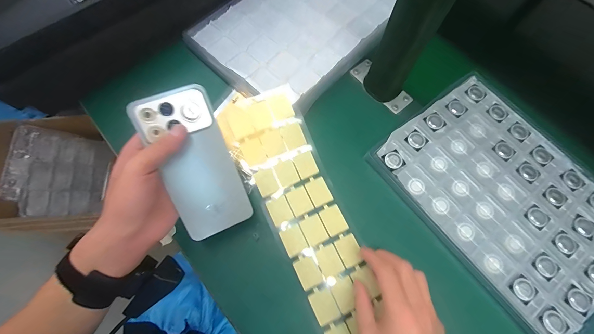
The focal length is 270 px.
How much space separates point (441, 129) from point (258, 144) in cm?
26.3

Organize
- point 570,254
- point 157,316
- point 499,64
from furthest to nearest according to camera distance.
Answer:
point 499,64 > point 157,316 > point 570,254

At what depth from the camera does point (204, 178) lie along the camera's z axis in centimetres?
29.1

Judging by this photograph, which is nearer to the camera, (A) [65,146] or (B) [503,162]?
(B) [503,162]

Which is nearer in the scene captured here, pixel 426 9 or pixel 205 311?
pixel 426 9

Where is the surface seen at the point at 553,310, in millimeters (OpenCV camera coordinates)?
(297, 166, 307)

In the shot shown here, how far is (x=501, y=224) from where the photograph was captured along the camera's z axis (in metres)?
0.340

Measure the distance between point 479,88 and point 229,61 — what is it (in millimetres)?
384

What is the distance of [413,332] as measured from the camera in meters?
0.239

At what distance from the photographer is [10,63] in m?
0.328

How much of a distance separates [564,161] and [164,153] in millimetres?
513

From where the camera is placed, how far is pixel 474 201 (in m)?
0.349

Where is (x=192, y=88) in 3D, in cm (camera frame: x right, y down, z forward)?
(-10.3, -7.7, 26.1)

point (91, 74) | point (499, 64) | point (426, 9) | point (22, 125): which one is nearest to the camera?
point (426, 9)

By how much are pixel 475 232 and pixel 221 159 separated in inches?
12.86

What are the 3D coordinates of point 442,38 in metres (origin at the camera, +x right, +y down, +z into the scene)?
(0.638, -0.564, 1.161)

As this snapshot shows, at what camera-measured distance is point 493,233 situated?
1.105 ft

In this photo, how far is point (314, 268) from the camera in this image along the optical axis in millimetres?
327

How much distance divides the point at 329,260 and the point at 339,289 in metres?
0.035

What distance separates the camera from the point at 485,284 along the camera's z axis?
0.315 m

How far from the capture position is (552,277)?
32.0 centimetres

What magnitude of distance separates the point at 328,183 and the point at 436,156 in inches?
6.13

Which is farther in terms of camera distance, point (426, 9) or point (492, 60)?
point (492, 60)
